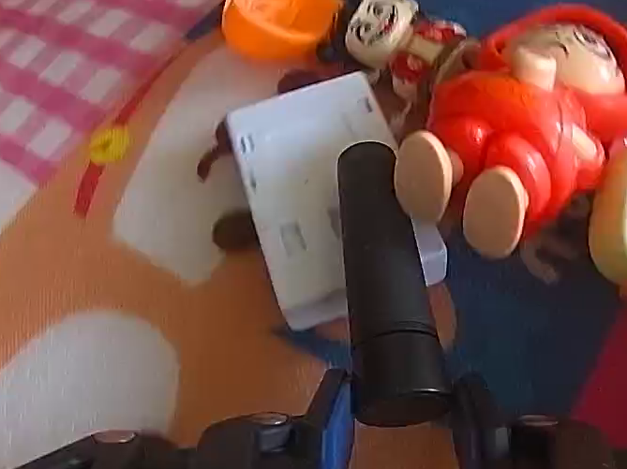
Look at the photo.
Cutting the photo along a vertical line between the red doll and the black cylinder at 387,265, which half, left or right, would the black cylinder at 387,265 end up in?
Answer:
Left
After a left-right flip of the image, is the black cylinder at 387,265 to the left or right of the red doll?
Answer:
Right
